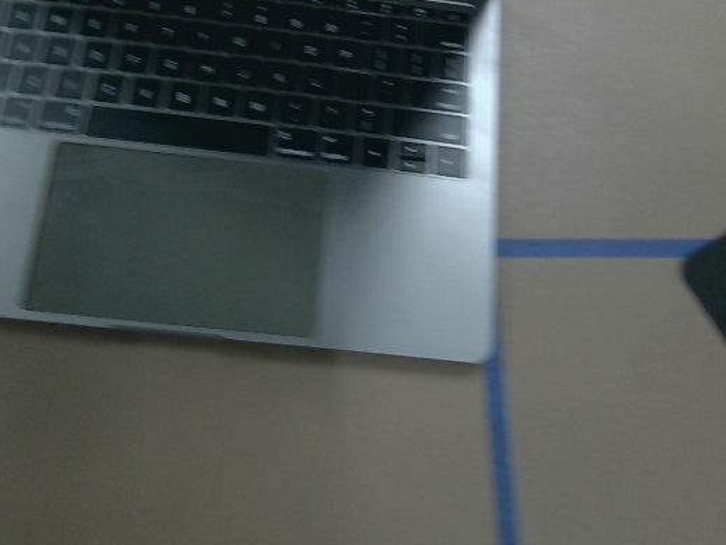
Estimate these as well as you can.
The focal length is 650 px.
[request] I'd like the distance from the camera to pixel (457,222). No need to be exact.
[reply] 329 mm
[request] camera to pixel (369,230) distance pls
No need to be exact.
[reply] 329 mm
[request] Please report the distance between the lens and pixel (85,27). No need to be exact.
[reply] 348 mm
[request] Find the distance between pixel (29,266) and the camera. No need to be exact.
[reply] 318 mm
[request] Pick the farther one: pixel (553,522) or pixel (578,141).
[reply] pixel (578,141)
